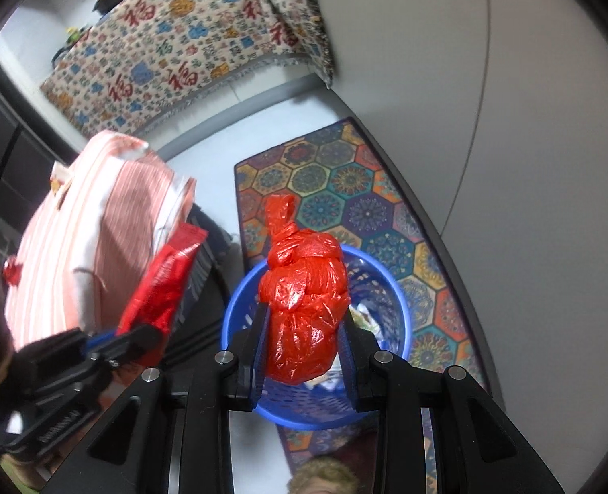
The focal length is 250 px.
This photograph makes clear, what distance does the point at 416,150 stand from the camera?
0.401 meters

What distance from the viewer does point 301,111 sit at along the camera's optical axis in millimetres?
915

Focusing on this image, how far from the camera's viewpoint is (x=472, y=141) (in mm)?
229

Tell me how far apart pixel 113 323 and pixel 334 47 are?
0.746 m

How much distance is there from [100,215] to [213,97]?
890 millimetres

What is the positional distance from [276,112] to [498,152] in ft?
3.186

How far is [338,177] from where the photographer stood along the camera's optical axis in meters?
0.709

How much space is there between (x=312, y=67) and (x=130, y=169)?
3.011 ft

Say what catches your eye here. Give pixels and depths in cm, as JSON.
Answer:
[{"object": "knotted red bag", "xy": [303, 302], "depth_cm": 11.2}]

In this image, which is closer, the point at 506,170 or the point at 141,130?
the point at 506,170

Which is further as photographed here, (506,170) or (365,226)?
(365,226)

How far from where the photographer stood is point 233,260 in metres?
0.686

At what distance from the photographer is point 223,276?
667 mm

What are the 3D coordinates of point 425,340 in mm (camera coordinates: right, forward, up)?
(261, 461, -201)

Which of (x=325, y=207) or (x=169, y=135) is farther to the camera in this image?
(x=169, y=135)

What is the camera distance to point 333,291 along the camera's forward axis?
0.382 feet

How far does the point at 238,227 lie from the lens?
0.733 meters

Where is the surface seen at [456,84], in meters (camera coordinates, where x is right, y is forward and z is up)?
(0.177, 0.200, 0.186)
